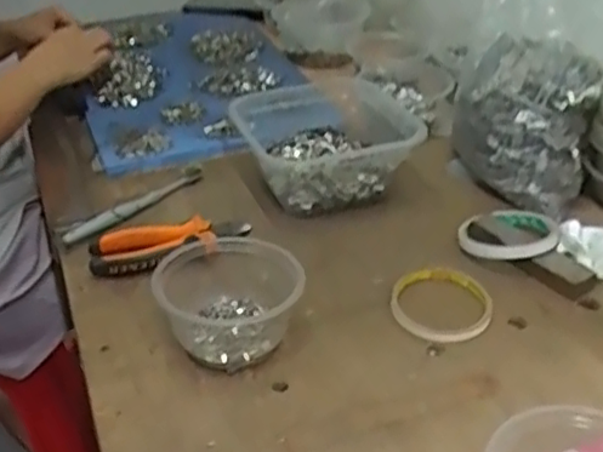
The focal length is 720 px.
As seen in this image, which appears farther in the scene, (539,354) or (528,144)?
(528,144)

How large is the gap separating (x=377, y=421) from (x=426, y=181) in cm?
32.0

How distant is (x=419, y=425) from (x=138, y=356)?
0.22m

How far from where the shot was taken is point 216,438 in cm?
49.9

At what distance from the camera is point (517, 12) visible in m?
0.70

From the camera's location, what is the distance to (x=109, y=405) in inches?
20.78

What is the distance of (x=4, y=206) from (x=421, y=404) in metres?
0.62

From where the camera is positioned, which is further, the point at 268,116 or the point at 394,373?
the point at 268,116

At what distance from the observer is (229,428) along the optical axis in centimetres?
50.6

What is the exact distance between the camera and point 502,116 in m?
0.73

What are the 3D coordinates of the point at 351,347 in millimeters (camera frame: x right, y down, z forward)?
(39, 96, 574)

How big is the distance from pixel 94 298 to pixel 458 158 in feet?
1.40

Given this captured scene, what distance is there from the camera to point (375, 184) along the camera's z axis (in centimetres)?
73.7

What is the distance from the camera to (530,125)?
0.72 metres

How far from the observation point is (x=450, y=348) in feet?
1.91

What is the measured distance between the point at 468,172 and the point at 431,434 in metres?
0.36

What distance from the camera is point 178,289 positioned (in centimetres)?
58.6

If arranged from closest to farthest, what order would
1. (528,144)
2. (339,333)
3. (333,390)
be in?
(333,390) < (339,333) < (528,144)

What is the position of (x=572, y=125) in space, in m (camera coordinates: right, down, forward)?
(0.259, -0.096, 0.723)

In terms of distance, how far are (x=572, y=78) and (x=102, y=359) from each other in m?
0.51

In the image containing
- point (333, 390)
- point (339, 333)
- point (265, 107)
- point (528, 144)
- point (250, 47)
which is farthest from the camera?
point (250, 47)

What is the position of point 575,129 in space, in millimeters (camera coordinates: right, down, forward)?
(264, -93, 726)

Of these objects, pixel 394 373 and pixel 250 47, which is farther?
pixel 250 47
